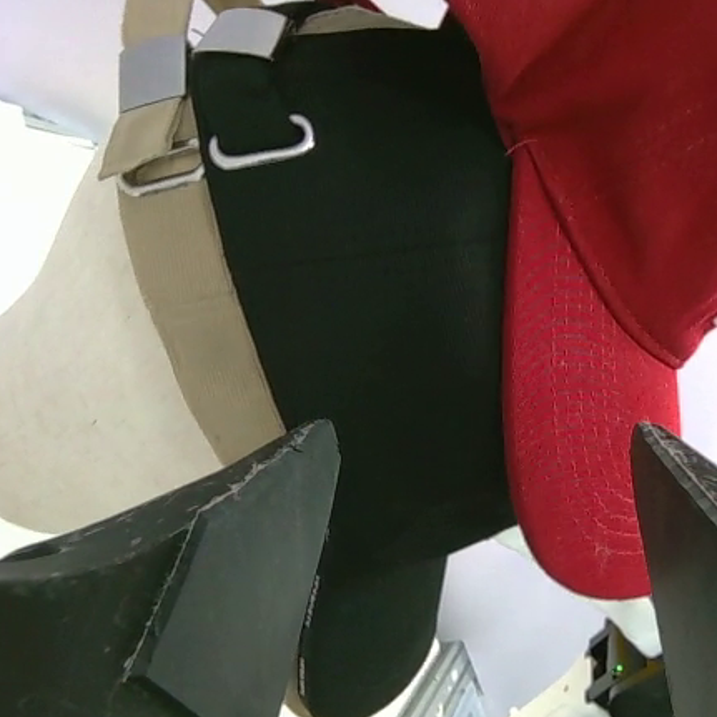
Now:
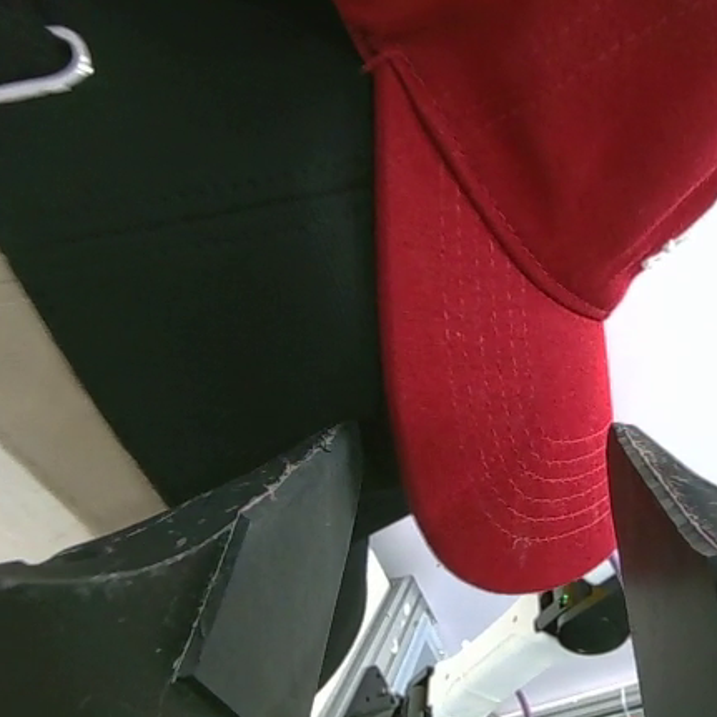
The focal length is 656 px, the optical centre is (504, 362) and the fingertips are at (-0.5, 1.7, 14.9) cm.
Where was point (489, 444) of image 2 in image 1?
[580, 459]
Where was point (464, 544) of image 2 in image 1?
[557, 547]
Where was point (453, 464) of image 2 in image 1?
[551, 474]
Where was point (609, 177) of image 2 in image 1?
[690, 243]
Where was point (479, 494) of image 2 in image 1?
[570, 502]
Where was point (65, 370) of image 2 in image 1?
[256, 365]
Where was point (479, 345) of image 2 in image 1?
[578, 374]
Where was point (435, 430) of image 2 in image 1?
[538, 442]
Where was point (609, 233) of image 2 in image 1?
[687, 291]
